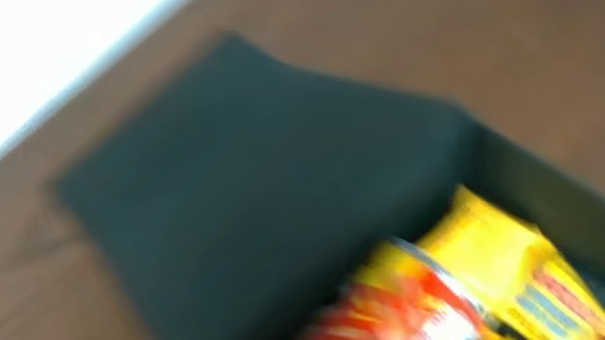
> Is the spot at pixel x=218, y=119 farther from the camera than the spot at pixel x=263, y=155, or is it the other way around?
spot at pixel x=218, y=119
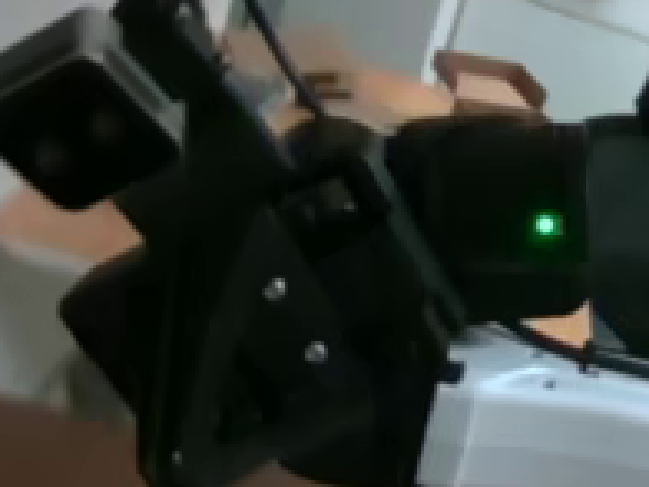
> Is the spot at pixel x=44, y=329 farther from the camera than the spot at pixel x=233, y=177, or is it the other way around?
spot at pixel x=44, y=329
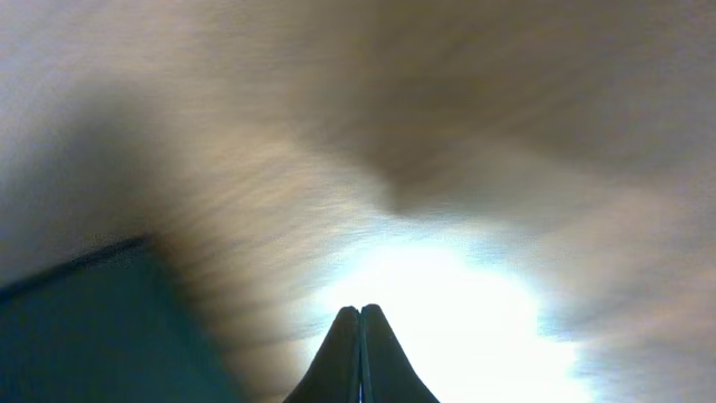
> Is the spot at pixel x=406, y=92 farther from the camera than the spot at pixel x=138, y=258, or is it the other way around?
spot at pixel x=138, y=258
